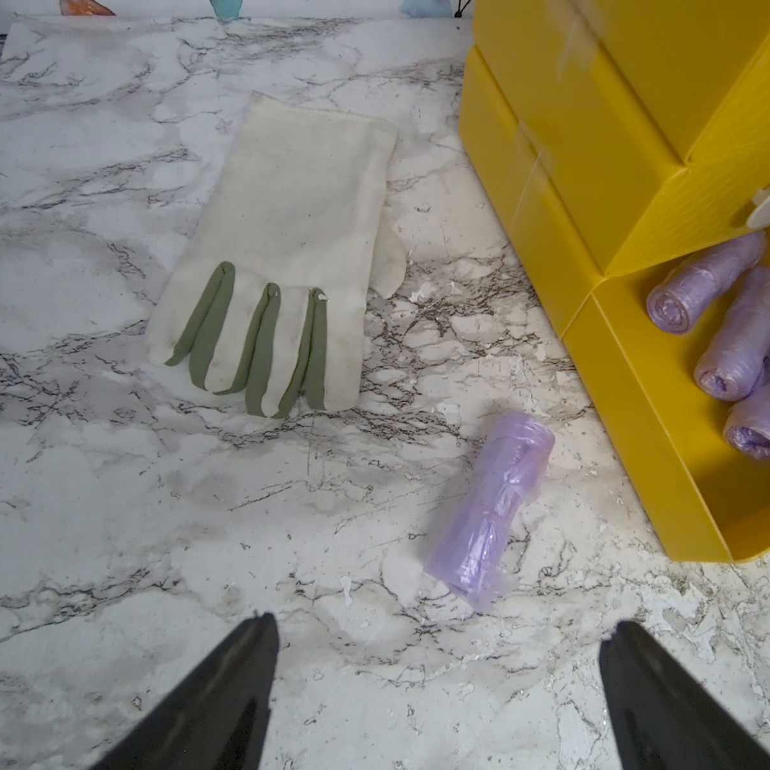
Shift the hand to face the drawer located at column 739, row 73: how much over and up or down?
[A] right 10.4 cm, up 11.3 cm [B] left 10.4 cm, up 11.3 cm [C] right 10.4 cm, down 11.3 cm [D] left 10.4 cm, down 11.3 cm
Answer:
[A] right 10.4 cm, up 11.3 cm
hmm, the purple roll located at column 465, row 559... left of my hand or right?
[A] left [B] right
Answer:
[B] right
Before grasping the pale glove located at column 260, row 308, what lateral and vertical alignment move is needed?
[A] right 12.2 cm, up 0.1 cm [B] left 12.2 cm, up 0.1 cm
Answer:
[B] left 12.2 cm, up 0.1 cm
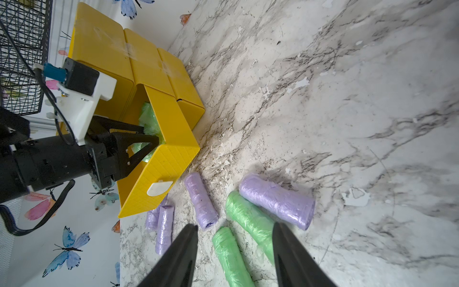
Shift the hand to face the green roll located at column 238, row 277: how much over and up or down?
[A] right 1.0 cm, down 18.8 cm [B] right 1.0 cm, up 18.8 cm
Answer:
[A] right 1.0 cm, down 18.8 cm
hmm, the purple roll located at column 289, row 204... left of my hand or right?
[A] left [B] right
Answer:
[B] right
